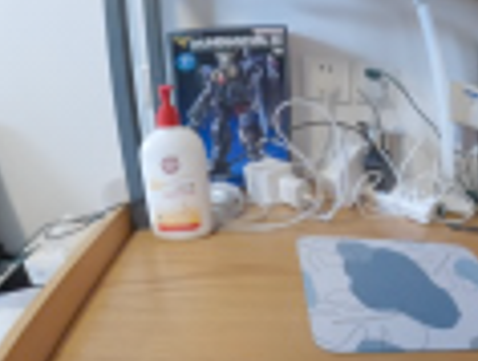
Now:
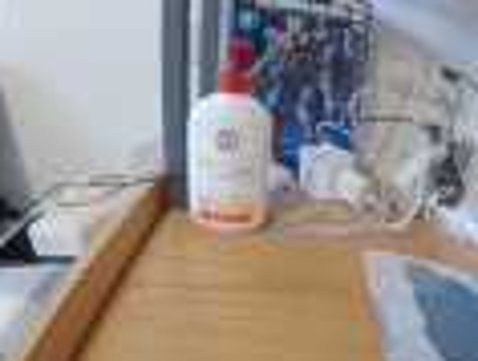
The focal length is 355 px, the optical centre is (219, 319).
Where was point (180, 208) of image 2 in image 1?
[144, 227]
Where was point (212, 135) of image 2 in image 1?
[158, 162]
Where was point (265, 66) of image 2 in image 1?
[205, 100]
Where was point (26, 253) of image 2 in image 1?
[24, 283]
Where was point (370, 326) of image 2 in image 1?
[298, 290]
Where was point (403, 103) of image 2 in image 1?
[334, 110]
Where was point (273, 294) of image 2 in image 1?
[217, 277]
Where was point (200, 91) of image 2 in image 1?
[157, 130]
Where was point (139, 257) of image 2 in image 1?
[113, 266]
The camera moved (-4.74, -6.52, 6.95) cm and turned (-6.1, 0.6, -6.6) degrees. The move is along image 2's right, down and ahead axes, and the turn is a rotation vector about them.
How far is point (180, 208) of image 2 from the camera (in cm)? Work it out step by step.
Match in image 1: (144, 227)
Lens distortion: small
Corrected for the turn = (144, 227) rotated by (6.1, -0.6, 6.6) degrees = (151, 177)
Shift in y = 177 − 208 = -31 px
Pixels from centre = 177 − 319 = -142 px
Depth = (focal length × move down − pixels from centre × move ahead) ÷ shift = (355 × (-6.52) − (-142) × 6.95) ÷ (-31) = (-2314.6 − (-986.9)) ÷ (-31) = -1327.7 ÷ (-31) = 42.8 cm
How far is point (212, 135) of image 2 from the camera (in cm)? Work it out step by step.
Match in image 1: (158, 162)
Lens distortion: too large to triangulate
Depth by eye ≈ 30.9 cm
